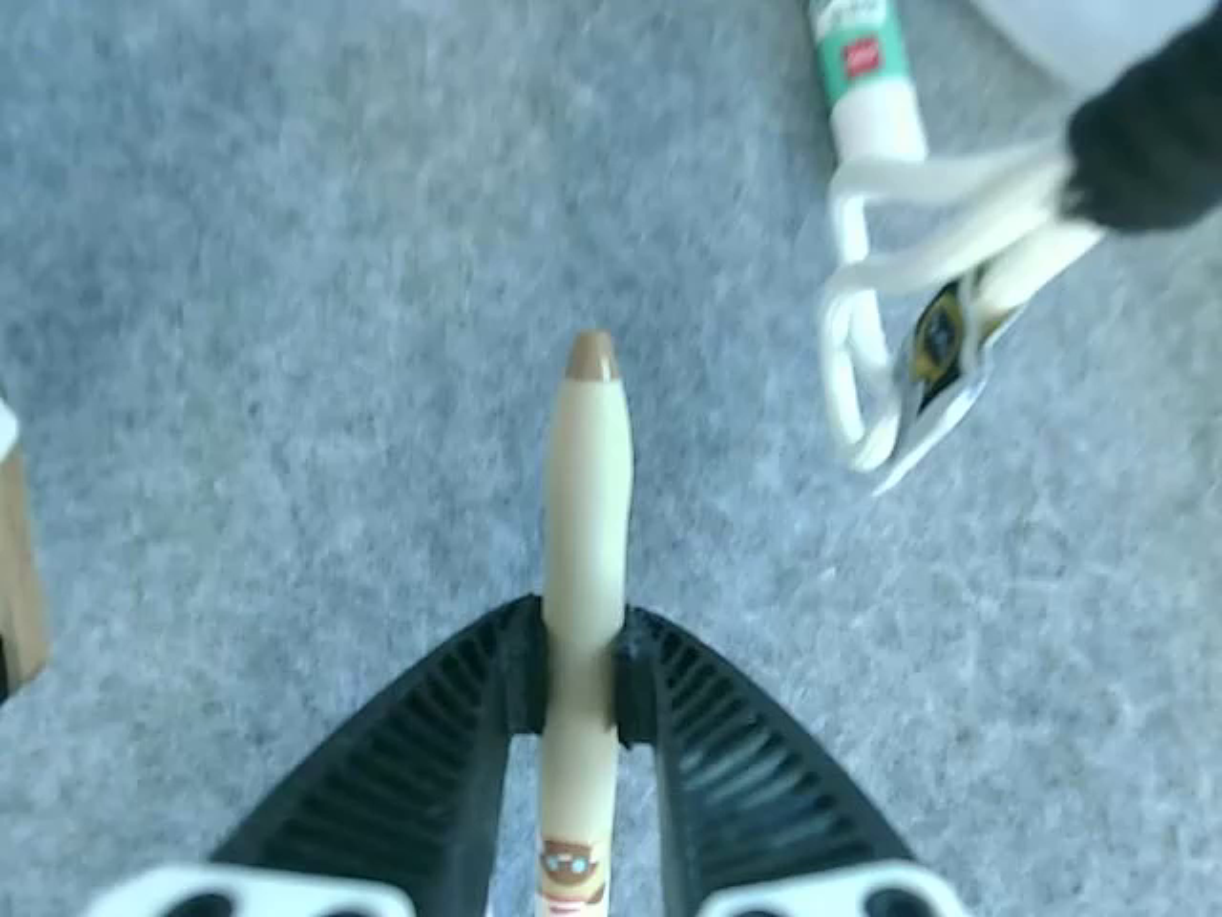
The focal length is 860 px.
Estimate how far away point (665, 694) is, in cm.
10.7
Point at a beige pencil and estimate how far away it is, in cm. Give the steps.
Location: (592, 430)
Edge pixels: (546, 623), (620, 625)
Span in pixels = √((620 - 546)² + (625 - 623)²) = 74 px
Real span ≈ 1.0 cm
Depth = focal length · real span / span in pixels = 860 · 1.0 / 74 = 11.6 cm
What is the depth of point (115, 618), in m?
0.16
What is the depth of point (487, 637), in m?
0.12
